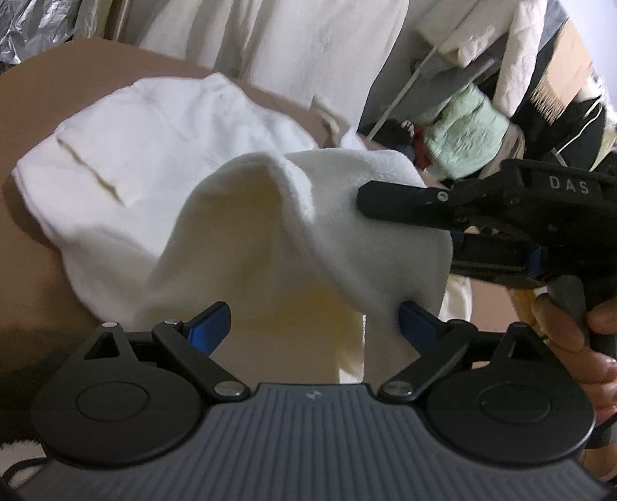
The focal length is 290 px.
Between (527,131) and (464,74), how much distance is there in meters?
0.742

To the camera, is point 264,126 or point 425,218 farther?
point 264,126

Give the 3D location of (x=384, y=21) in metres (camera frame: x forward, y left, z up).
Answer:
(0.776, -0.248, 0.803)

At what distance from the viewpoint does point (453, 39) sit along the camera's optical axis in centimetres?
77.6

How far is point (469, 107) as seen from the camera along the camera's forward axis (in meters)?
1.100

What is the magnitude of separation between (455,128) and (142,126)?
136.4cm

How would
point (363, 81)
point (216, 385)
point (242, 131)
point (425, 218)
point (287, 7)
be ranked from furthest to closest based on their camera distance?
point (363, 81)
point (287, 7)
point (242, 131)
point (425, 218)
point (216, 385)

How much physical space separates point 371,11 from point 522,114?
1062 millimetres

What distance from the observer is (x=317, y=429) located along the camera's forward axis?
0.167 feet

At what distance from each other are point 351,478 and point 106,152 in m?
0.382

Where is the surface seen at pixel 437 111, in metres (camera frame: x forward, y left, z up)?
(1.131, -0.562, 0.612)

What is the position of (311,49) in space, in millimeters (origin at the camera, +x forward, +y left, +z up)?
(792, 14, 648)

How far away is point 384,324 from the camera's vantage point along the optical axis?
124mm

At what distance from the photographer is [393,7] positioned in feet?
2.437

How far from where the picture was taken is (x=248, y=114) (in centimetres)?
52.2

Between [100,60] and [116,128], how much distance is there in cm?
37.5

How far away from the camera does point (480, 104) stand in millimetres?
1096

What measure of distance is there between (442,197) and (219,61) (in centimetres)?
99.4

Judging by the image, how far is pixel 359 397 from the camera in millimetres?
60

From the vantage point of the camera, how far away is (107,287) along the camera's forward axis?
208 mm

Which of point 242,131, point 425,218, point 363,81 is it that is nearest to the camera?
point 425,218

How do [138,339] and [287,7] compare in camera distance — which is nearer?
[138,339]

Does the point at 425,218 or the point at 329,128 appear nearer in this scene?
the point at 425,218
